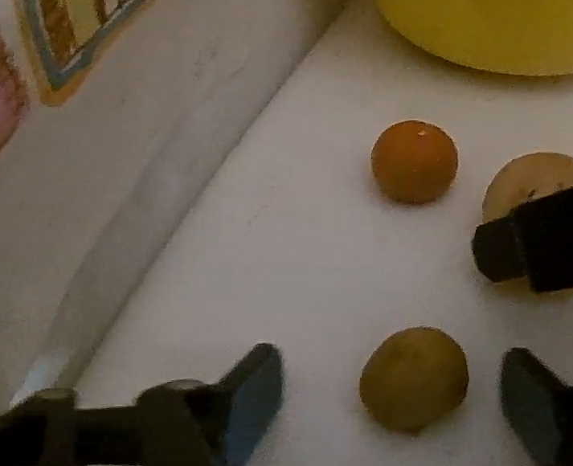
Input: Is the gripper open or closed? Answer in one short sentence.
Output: The gripper is open.
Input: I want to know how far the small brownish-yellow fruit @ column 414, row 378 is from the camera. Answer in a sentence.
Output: From the viewpoint of this photo, the small brownish-yellow fruit @ column 414, row 378 is 14.3 cm away.
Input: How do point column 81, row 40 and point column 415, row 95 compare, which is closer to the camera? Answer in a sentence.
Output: Point column 81, row 40 and point column 415, row 95 differ in depth, and the closer of them is point column 81, row 40.
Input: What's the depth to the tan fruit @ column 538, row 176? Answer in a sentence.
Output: Measured from the camera, the tan fruit @ column 538, row 176 is 17.5 cm away.
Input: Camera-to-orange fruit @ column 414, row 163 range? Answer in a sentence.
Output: From the viewpoint of this photo, the orange fruit @ column 414, row 163 is 21.0 cm away.
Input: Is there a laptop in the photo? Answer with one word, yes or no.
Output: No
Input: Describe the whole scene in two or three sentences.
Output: Several small round objects that look like fruit rest on a pale, whitish surface, in orange, olive-yellow and tan tones. Part of a large yellow object shows at the top, and a light-coloured wall or side with some coloured decoration runs along the left. Dark, blurry gripper parts show along the bottom, and a black block-like piece covers part of the tan object.
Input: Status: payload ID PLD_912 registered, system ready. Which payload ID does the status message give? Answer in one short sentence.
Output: The payload ID is PLD_912.
